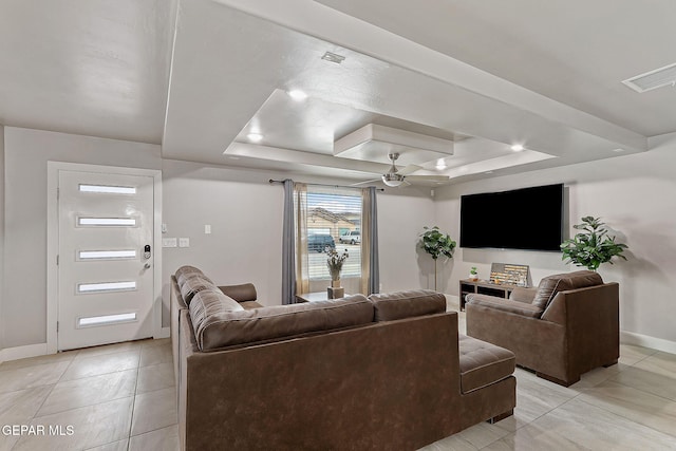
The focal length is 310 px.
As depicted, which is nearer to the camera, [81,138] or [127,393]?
[127,393]

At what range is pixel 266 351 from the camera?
153 cm

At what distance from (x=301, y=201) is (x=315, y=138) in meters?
1.53

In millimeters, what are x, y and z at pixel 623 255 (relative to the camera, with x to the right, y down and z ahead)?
(3756, 389, 4133)

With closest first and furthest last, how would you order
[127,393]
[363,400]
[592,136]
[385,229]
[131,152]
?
[363,400], [127,393], [592,136], [131,152], [385,229]

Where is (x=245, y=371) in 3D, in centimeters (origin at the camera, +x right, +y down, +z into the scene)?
(-43, 68, 147)

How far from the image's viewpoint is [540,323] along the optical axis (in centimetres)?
297

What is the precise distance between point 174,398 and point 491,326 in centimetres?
314

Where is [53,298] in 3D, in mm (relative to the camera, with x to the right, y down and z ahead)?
(-3366, 862, 3717)

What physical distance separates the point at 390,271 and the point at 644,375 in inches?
153

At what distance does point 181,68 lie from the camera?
1.94m

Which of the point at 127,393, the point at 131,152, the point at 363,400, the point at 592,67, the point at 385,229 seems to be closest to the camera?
the point at 363,400

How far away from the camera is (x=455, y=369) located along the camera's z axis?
6.75 ft

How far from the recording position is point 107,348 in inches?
152

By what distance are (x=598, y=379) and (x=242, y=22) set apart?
4104 millimetres

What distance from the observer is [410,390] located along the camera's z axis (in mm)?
1902

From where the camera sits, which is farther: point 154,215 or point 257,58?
point 154,215

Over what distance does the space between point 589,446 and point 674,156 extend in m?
3.63

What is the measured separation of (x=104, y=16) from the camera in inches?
70.0

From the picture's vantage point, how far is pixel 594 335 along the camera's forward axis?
3057 millimetres

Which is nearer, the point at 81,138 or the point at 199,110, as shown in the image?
the point at 199,110

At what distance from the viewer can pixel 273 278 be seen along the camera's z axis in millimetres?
5121

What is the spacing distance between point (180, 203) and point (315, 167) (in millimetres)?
2036
